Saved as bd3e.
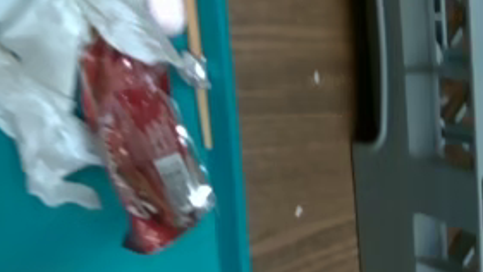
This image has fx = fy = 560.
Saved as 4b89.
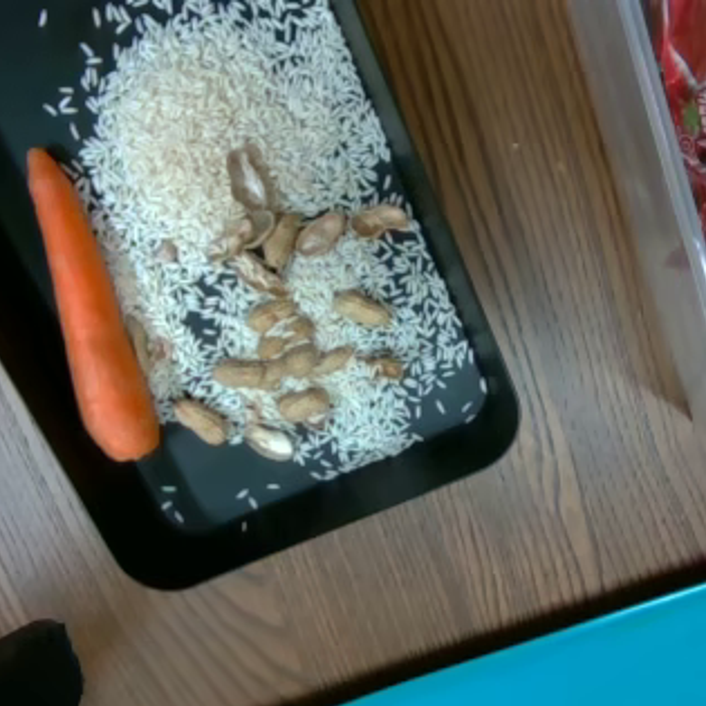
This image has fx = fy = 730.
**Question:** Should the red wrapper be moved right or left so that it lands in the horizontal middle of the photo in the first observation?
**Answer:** right

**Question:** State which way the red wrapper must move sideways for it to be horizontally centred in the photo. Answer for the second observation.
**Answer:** left

